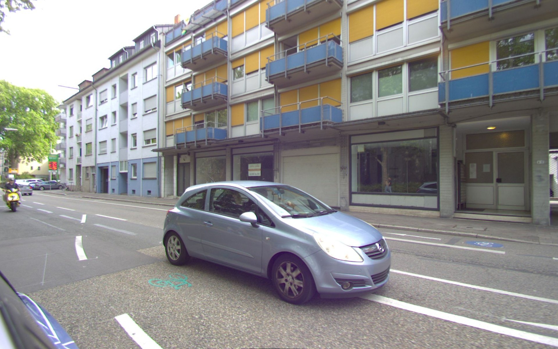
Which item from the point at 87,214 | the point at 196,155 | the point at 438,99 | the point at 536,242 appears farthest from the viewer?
the point at 196,155

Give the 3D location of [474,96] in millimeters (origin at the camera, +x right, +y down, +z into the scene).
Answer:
(6030, -2273, 8755)

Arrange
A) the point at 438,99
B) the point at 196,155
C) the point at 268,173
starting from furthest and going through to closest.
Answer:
the point at 268,173, the point at 196,155, the point at 438,99

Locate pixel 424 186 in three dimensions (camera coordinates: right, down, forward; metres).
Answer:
(11.86, 0.99, 22.97)

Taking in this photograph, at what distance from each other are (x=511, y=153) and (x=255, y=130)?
11877 mm

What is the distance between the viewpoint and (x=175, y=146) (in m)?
22.5

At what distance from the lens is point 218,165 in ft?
73.7

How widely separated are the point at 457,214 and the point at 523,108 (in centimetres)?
387

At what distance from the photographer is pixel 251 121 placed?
1702 cm

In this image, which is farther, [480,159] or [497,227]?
[480,159]

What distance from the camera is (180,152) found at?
21.8 metres

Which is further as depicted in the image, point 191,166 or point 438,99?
point 191,166

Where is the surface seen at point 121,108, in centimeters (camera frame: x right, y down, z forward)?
(-1569, -644, 2980)

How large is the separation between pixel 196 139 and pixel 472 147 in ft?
47.5

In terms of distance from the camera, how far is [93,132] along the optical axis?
112 feet

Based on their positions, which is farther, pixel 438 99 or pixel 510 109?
pixel 438 99

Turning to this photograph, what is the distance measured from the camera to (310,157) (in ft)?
47.2

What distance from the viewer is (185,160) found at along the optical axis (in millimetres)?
21499

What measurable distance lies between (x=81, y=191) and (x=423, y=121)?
39770mm

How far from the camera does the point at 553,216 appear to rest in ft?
28.2

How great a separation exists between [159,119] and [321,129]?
16.0m

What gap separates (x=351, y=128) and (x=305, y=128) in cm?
201

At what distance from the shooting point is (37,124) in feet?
251
